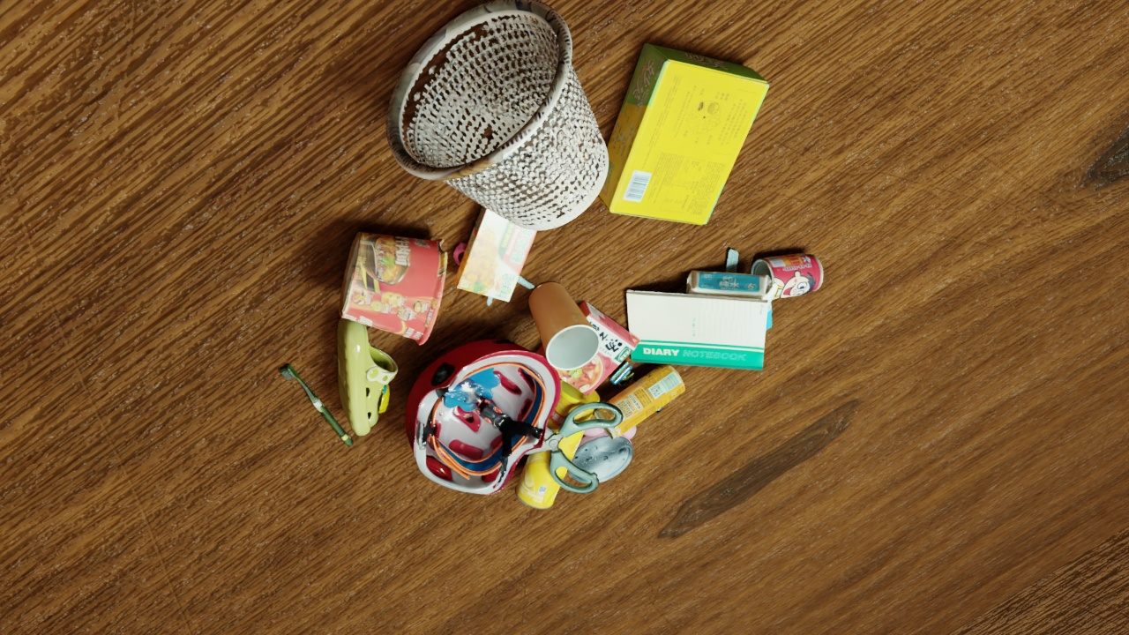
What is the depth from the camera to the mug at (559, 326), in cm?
114.4
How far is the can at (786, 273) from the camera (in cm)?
127.3
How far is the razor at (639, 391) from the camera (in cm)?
135.6
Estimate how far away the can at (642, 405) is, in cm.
131.0
